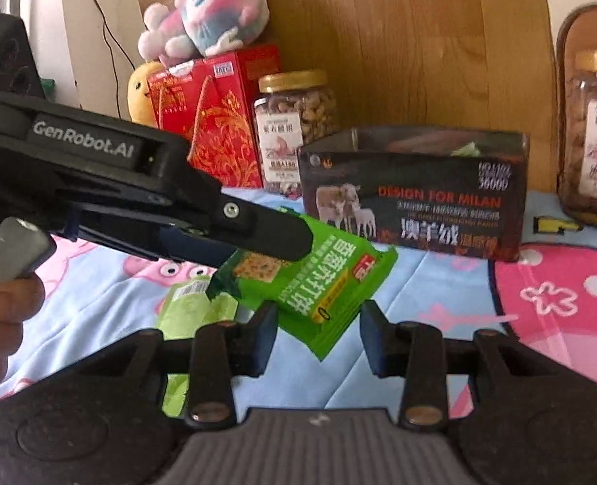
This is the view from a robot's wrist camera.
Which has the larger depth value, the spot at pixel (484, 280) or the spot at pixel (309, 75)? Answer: The spot at pixel (309, 75).
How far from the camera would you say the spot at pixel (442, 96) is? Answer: Roughly 42.4 centimetres.
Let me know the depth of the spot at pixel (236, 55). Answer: Roughly 41.1 centimetres.
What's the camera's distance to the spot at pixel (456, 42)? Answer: Roughly 37.4 centimetres.
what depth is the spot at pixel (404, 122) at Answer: Roughly 47.3 centimetres.
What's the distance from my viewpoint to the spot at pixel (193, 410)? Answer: Roughly 6.0 centimetres.
